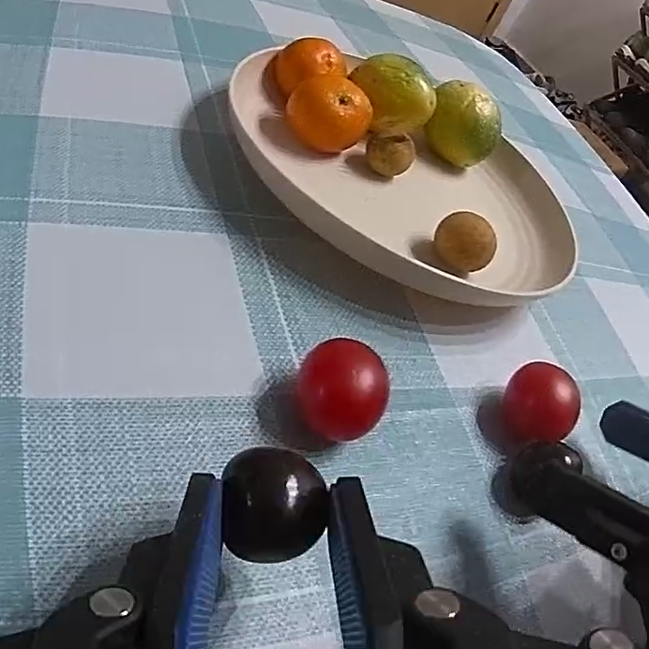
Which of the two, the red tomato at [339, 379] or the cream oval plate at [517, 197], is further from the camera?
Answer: The cream oval plate.
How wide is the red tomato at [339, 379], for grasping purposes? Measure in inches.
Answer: 1.2 in.
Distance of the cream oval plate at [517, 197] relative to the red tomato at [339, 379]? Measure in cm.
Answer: 24.6 cm.
